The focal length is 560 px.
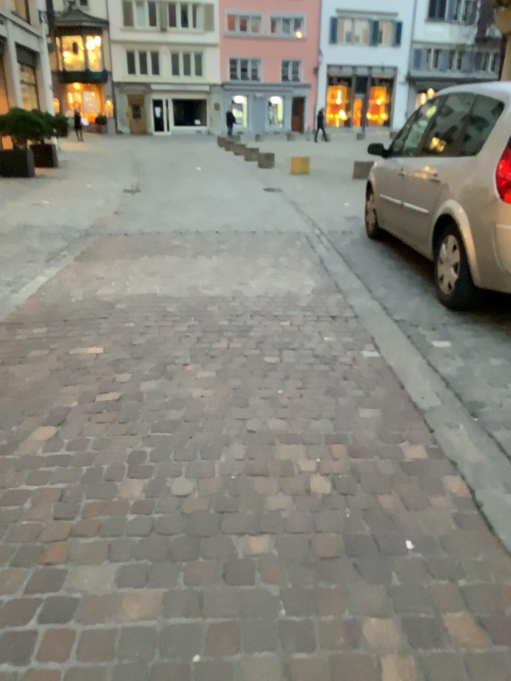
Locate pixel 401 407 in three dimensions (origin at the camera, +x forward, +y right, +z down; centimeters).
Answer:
(277, 73, 37)

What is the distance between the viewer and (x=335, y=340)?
3.54m

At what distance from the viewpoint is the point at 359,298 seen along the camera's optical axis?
438 cm

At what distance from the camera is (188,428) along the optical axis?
99.3 inches

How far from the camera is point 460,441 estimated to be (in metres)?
2.48

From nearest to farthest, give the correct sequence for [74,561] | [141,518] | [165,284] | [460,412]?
[74,561]
[141,518]
[460,412]
[165,284]

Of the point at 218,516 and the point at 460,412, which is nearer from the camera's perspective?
the point at 218,516

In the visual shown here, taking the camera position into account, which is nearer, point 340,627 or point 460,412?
point 340,627

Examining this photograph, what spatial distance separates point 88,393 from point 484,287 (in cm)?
263

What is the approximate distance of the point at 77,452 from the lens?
92.6 inches

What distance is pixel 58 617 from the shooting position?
1565 millimetres

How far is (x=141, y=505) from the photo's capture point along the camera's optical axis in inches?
79.2

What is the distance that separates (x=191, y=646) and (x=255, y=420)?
1214mm

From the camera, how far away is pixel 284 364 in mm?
3195

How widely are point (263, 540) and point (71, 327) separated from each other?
2.46m

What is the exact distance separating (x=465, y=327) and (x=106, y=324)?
2.44 m

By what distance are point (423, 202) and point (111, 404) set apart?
304cm

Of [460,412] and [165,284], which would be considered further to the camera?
[165,284]

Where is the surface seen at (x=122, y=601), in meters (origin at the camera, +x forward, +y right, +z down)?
(1.61, -0.38, 0.77)

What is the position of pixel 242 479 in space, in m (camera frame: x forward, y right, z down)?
(2.16, -0.05, 0.56)

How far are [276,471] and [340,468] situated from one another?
0.26 m

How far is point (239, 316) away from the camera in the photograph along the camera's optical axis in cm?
394

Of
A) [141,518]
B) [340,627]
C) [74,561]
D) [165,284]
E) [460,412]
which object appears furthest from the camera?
[165,284]
